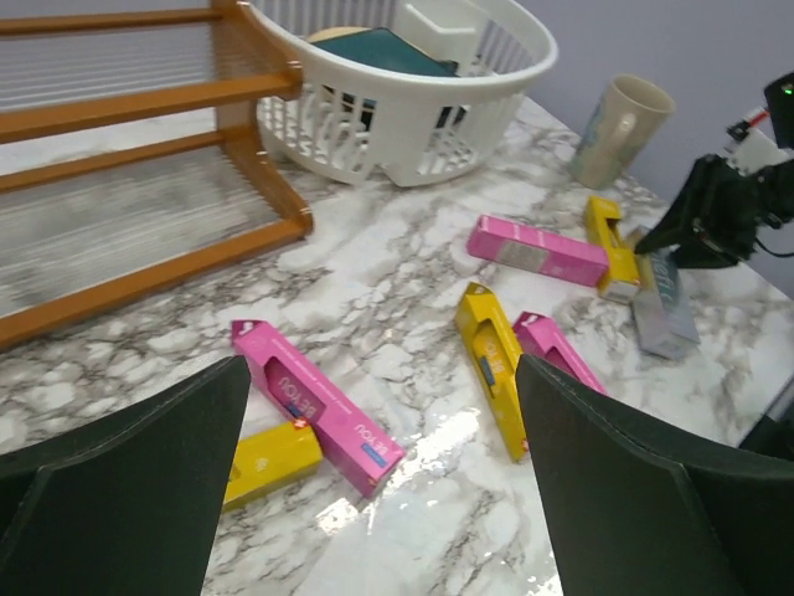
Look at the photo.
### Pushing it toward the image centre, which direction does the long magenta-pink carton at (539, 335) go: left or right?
left

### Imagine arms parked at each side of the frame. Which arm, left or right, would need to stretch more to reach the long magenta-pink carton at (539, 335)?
left

